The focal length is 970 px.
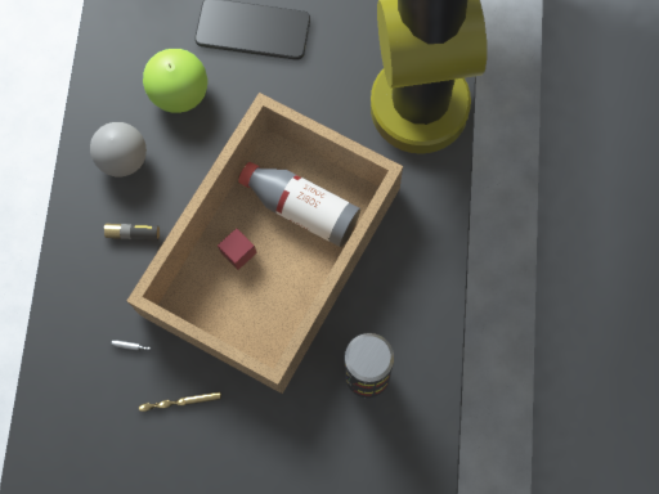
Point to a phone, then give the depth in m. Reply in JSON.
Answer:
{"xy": [252, 28], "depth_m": 1.302}

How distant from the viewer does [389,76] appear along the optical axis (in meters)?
1.090

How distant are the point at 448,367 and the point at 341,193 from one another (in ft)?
0.845

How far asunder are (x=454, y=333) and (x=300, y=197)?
251 mm

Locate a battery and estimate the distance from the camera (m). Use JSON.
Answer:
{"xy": [131, 232], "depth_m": 1.213}

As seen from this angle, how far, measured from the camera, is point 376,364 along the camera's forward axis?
1.042 m

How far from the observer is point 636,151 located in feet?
4.269

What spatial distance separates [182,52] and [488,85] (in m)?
1.070

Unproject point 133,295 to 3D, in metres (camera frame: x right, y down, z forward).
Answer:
(-0.225, 0.056, 1.131)

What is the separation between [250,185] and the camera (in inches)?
47.73

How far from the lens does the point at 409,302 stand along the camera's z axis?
3.932 feet

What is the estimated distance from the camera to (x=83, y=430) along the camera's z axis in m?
1.162

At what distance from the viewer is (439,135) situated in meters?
1.224

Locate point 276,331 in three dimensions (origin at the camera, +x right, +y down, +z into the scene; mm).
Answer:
(-65, 103, 1189)

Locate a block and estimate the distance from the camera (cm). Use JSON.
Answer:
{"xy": [237, 248], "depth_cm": 118.6}

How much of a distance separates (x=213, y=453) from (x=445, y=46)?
539mm

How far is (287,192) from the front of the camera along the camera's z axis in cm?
118.3
